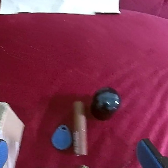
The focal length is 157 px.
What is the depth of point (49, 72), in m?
0.26
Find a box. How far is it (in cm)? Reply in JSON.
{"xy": [11, 119], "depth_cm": 16.8}
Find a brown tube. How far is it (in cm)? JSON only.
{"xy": [79, 128], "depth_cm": 20.3}
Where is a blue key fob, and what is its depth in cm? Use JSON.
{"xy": [60, 136], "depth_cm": 20.8}
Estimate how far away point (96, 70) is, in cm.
26.1
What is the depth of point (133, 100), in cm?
23.7
